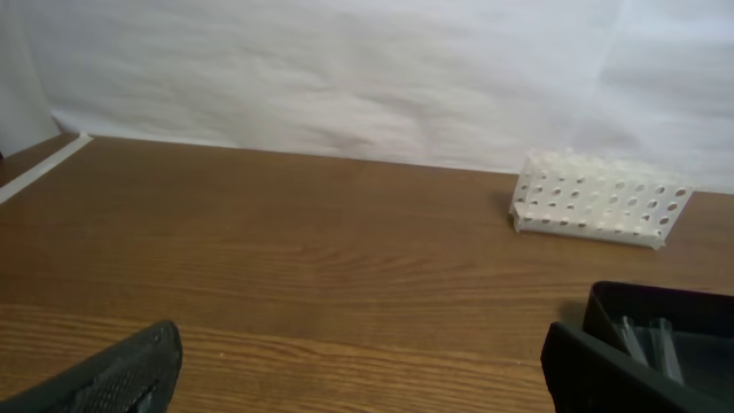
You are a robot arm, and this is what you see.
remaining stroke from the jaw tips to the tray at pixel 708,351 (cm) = 17.7
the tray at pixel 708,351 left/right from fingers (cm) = right 29.0
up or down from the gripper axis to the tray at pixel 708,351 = down
